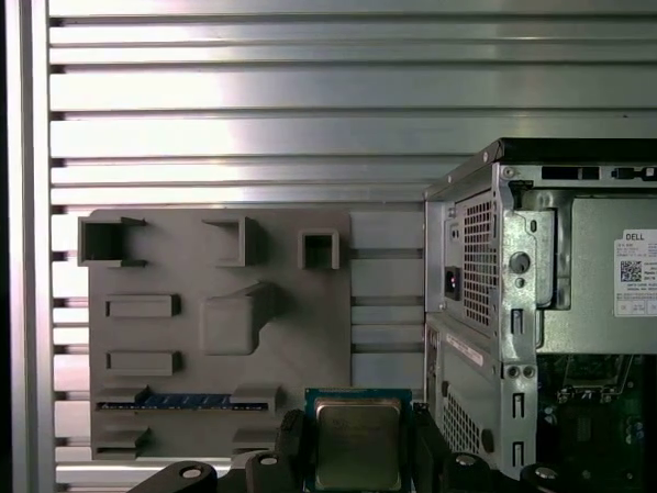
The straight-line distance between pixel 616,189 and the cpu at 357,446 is 16.7 centimetres.
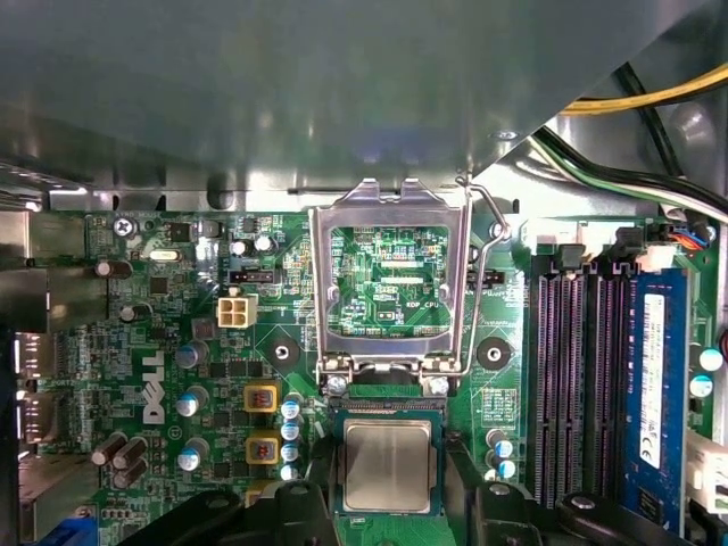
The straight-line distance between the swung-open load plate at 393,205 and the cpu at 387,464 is 8.7 centimetres.
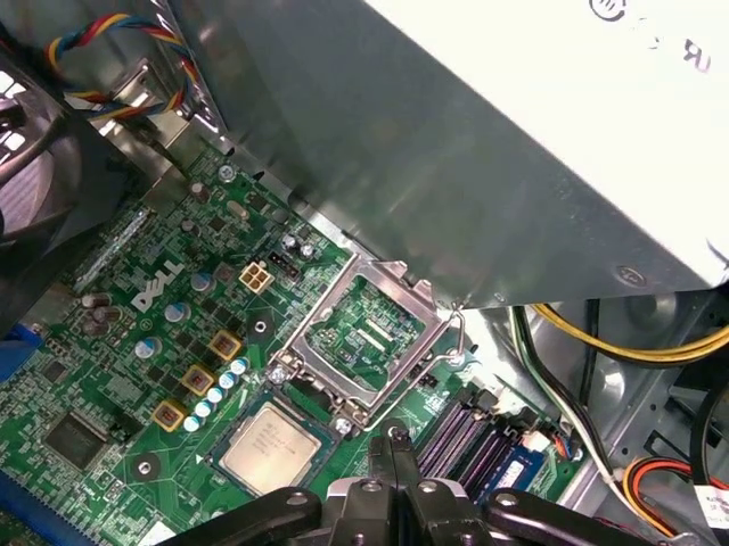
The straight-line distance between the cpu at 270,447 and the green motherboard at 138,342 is 6.9 centimetres.
